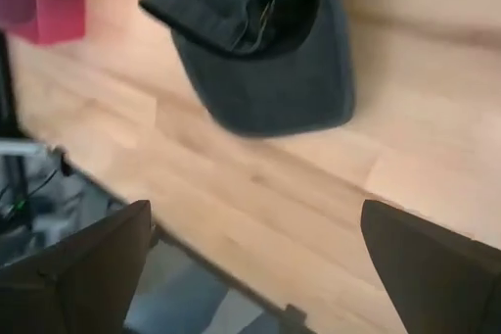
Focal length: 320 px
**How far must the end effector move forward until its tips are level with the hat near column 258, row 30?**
20.6cm

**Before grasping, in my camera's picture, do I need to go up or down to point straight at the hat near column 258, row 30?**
Up

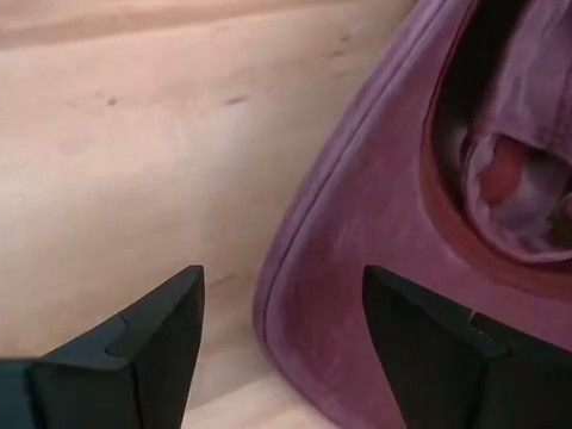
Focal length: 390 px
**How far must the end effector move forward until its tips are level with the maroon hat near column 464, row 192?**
4.5cm

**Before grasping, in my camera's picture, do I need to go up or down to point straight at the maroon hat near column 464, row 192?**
Up

